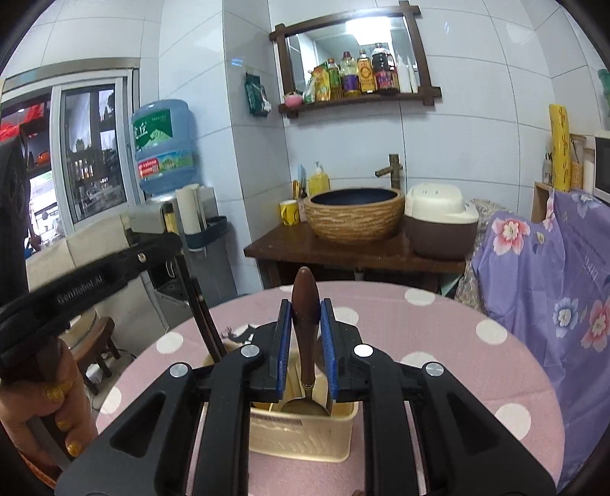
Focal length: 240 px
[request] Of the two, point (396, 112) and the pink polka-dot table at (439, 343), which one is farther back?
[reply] point (396, 112)
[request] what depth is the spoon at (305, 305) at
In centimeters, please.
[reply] 11.6
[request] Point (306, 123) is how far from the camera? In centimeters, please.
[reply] 104.9
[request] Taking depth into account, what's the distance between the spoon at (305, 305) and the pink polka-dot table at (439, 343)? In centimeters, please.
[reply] 35.1
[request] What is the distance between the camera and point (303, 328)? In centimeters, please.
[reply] 11.8
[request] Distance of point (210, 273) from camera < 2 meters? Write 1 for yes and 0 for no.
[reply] 1
